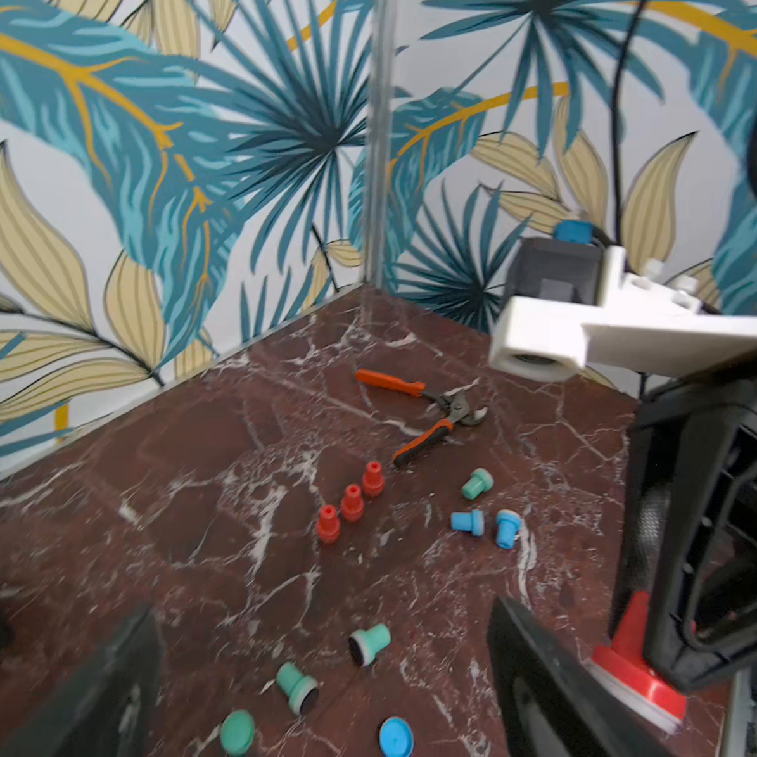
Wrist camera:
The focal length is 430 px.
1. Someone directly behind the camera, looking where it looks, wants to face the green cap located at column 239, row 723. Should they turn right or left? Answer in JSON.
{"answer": "left"}
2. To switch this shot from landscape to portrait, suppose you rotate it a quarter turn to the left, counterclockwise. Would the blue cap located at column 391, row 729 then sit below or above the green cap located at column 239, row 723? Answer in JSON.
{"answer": "above"}
